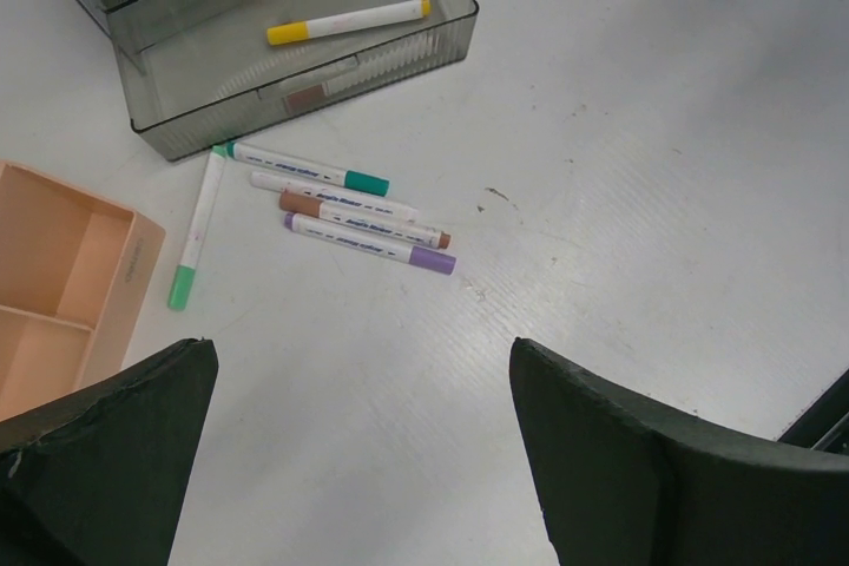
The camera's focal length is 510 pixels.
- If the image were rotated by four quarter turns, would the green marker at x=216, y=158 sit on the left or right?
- left
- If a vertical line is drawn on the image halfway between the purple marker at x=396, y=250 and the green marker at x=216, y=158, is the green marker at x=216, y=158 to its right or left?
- left
